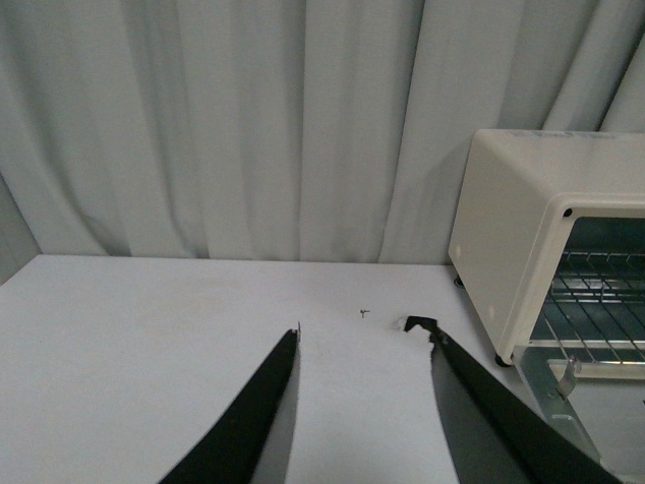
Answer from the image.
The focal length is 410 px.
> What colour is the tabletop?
White
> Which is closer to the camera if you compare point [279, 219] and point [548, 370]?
Point [548, 370]
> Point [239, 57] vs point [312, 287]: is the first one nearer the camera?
Yes
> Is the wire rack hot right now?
I can't tell from the photo whether the rack is hot.
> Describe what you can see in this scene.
A toaster oven with its door open and a wire rack inside stands on the right of a mostly bare white table. Pale curtains hang behind the table. Two dark gripper fingers reach in from the bottom of the view.
